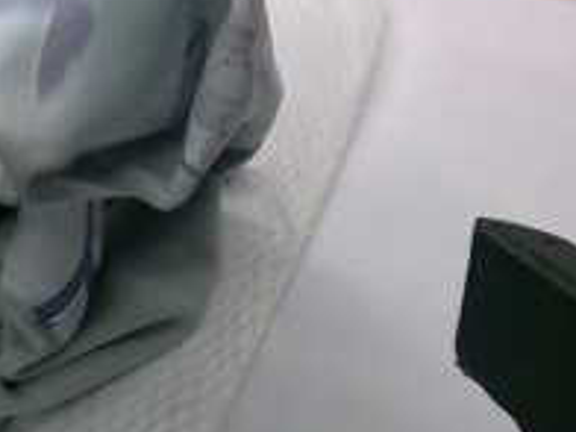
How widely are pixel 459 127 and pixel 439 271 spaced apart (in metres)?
0.088

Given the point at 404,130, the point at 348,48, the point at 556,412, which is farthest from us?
the point at 348,48

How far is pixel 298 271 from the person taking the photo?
0.726 feet

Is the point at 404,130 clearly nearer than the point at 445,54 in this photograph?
Yes

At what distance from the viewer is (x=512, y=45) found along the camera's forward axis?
34.9cm

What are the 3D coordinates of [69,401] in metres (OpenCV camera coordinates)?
(-0.062, 0.053, 0.173)

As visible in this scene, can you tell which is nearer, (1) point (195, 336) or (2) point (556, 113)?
(1) point (195, 336)

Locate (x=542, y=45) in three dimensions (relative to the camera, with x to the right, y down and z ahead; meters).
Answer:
(0.126, -0.087, 0.352)

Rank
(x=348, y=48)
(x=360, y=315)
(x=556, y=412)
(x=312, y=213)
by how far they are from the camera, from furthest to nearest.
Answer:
1. (x=348, y=48)
2. (x=312, y=213)
3. (x=360, y=315)
4. (x=556, y=412)

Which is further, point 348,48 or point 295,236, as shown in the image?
point 348,48

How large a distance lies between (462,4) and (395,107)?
0.115 metres

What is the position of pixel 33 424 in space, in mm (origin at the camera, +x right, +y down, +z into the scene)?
(-70, 58, 166)

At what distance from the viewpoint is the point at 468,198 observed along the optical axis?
260 mm

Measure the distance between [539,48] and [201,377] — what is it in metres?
0.259

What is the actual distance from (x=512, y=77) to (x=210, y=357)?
8.48 inches

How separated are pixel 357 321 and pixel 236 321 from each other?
0.039 meters

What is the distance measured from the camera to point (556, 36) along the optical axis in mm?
361

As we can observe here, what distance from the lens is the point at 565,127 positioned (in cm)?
30.2

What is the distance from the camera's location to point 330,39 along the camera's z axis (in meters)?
0.324

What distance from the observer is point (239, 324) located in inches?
7.92

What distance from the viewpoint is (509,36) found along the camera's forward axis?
0.356m

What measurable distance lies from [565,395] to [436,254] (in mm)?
154

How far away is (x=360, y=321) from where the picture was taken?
0.690ft
